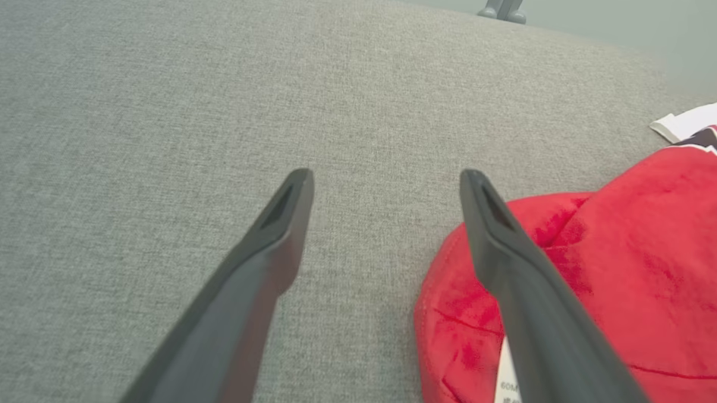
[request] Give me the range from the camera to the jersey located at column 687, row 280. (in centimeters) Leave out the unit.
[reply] 14.8
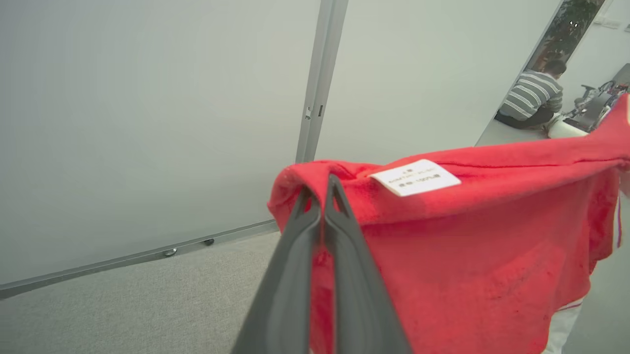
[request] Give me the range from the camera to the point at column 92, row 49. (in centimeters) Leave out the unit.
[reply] 30.7
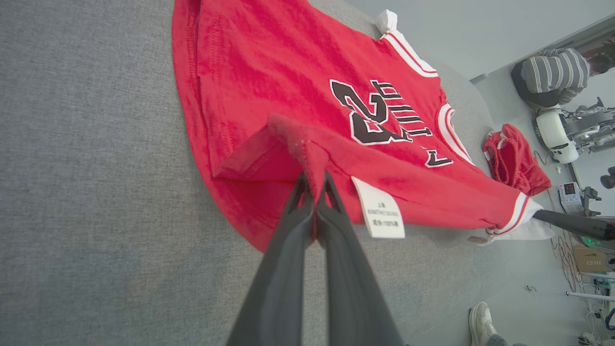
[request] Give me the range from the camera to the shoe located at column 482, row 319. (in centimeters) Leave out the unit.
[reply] 84.9
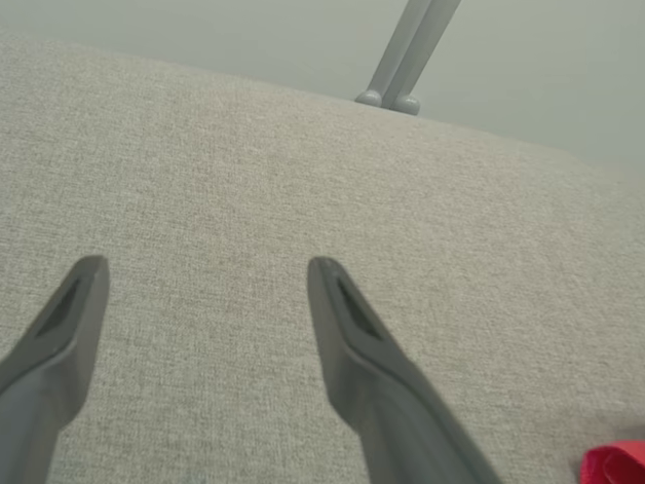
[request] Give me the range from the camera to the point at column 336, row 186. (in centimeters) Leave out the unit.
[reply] 28.7
